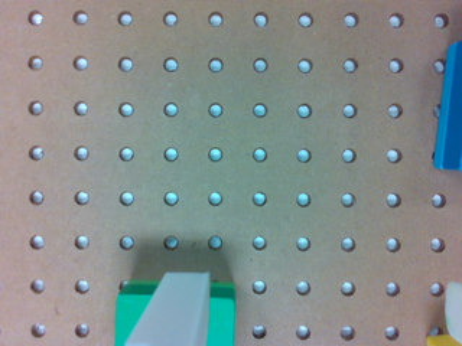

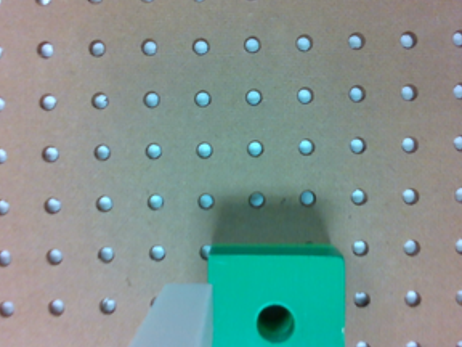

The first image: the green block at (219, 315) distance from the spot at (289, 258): 0.054 metres
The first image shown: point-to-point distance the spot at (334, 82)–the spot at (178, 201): 0.111 metres
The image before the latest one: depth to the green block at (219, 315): 0.224 metres
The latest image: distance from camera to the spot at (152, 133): 0.244 metres
